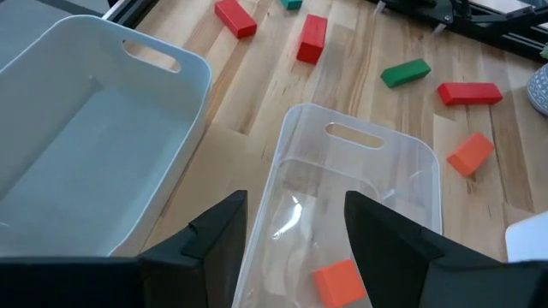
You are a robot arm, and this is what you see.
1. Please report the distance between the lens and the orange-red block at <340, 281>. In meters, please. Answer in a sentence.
From the look of it, the orange-red block at <340, 281> is 0.225 m from the camera.
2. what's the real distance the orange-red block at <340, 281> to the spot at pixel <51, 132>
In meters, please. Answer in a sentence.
In the real scene, the orange-red block at <340, 281> and the spot at pixel <51, 132> are separated by 0.293 m, point to point.
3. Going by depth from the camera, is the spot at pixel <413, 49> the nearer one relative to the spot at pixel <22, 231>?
No.
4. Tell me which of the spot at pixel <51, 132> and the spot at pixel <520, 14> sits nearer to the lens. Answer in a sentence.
Weighing the spot at pixel <51, 132> against the spot at pixel <520, 14> for camera distance, the nearer is the spot at pixel <51, 132>.
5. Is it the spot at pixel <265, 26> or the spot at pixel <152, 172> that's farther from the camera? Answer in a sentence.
Of the spot at pixel <265, 26> and the spot at pixel <152, 172>, the more distant from the viewpoint is the spot at pixel <265, 26>.
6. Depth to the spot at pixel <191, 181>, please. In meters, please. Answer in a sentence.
The photo places the spot at pixel <191, 181> at a depth of 0.272 m.
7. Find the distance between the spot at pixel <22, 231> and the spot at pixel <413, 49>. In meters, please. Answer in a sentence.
As the crow flies, the spot at pixel <22, 231> to the spot at pixel <413, 49> is 0.522 m.
